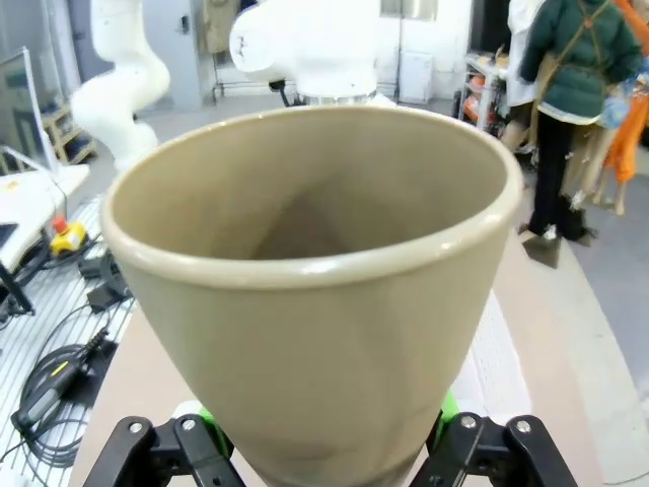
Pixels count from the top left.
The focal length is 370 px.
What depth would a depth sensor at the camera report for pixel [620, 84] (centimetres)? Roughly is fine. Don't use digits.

one hundred thirty-two centimetres

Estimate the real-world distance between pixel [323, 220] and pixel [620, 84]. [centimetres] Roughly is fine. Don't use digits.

two hundred eleven centimetres

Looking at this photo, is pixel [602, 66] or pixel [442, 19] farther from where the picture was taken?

pixel [442, 19]

